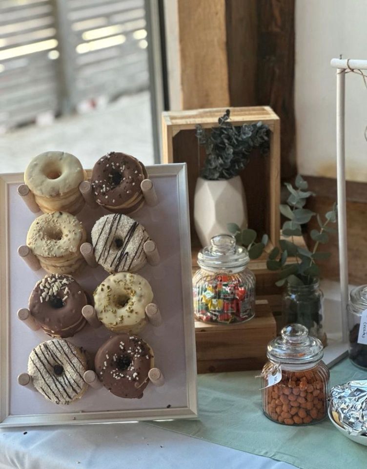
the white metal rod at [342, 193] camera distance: 5ft
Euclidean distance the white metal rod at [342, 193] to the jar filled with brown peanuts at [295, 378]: 1ft
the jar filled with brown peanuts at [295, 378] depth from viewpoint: 5ft
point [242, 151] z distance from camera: 6ft
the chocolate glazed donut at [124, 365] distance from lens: 5ft
